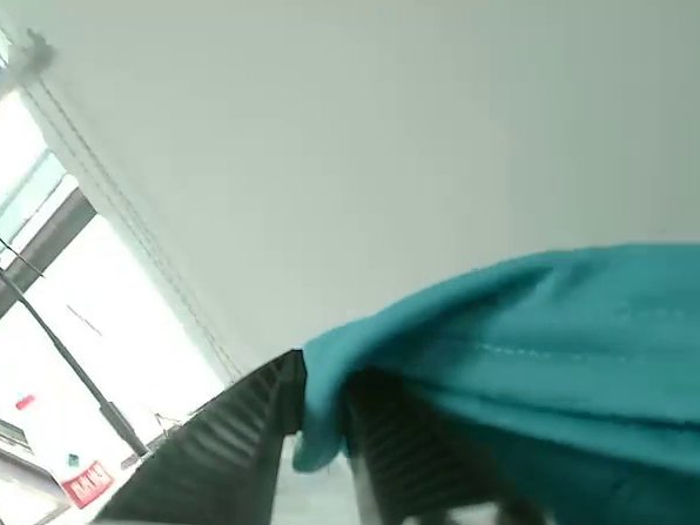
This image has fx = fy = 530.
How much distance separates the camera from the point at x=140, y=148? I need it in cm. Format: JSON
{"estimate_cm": 64.2}
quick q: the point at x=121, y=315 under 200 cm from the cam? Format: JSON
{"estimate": true}
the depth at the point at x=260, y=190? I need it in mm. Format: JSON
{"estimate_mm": 607}
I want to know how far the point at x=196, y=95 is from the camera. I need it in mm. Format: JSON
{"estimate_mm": 597}
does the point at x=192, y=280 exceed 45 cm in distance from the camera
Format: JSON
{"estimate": true}
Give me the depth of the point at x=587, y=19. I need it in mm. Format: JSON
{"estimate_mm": 457}
